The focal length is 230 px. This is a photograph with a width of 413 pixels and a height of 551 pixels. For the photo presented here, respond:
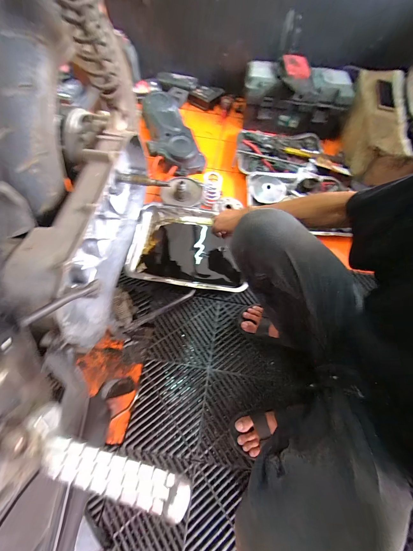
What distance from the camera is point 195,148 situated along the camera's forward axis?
0.92 m

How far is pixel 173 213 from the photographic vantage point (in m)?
0.82

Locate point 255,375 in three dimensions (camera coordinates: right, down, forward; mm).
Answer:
(136, 275, 638)

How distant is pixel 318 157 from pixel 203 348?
87.1 centimetres

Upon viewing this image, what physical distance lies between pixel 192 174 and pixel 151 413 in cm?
83.2

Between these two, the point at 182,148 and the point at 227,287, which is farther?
the point at 182,148

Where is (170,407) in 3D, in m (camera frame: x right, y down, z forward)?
(-0.094, 0.341, 0.596)

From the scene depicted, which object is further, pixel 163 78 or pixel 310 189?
pixel 163 78

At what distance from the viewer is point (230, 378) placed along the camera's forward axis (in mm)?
636

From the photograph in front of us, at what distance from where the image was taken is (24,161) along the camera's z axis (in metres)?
0.34

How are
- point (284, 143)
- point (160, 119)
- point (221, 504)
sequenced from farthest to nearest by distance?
point (284, 143) > point (160, 119) > point (221, 504)

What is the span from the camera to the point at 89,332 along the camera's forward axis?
17.46 inches

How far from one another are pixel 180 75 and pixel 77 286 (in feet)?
3.93

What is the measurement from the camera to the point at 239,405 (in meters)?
0.61

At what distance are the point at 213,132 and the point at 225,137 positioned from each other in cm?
5.8

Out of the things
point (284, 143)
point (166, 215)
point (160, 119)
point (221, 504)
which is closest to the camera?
point (221, 504)

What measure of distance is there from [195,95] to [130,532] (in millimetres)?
1556

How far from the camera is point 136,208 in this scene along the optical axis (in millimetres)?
588

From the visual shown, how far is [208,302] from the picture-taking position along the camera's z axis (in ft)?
2.38

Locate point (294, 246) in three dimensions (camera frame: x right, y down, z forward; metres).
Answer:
(0.124, -0.040, 0.327)

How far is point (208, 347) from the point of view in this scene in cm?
67.0

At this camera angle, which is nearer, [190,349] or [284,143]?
[190,349]

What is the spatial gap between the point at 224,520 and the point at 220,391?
0.25 meters
